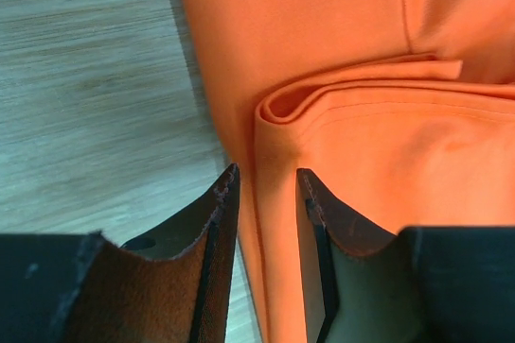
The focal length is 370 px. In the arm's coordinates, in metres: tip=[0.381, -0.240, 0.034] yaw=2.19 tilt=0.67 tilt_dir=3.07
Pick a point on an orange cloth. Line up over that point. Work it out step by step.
Orange cloth: at (387, 49)
Where the gripper would land: (258, 163)
Offset right in the picture: about 0.061 m
Offset up in the picture: about 0.045 m
Picture right, in the arm's axes = (cos(yaw), sin(yaw)) = (cos(2.19), sin(2.19)) = (-0.580, 0.814)
Picture up, in the arm's axes = (-sin(yaw), cos(yaw)) = (-0.814, -0.580)
Move = offset right * picture right + offset up * picture up = 0.061 * (-0.580, 0.814) + 0.045 * (-0.814, -0.580) = (-0.072, 0.024) m
Target = tip + move = (0.381, -0.240) + (-0.072, 0.024) = (0.309, -0.216) m
Distance to move = sqrt((-0.072)^2 + 0.024^2) = 0.076 m
Already lined up (within 0.02 m)? 0.076 >= 0.02, so no
